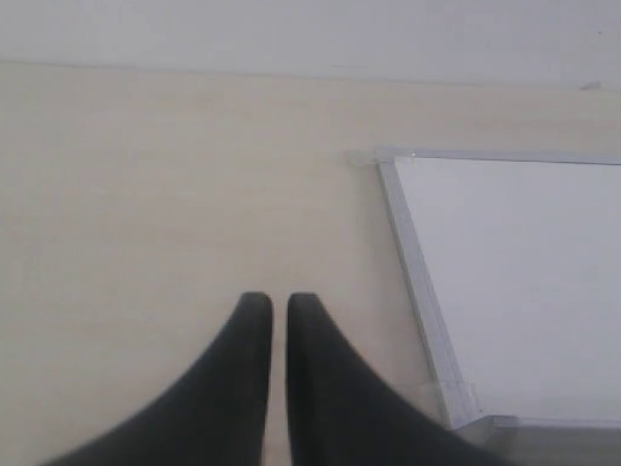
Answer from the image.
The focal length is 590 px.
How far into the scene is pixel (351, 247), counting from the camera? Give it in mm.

Roughly 418 millimetres from the viewpoint.

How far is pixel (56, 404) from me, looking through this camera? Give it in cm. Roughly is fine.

I'd estimate 31 centimetres.

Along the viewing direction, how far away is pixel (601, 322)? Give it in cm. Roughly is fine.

Maybe 37 centimetres.

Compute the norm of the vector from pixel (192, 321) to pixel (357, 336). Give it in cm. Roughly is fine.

Straight line: 10 centimetres.

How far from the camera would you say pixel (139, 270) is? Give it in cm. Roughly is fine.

It's about 39 centimetres away.

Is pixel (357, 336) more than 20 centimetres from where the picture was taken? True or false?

True

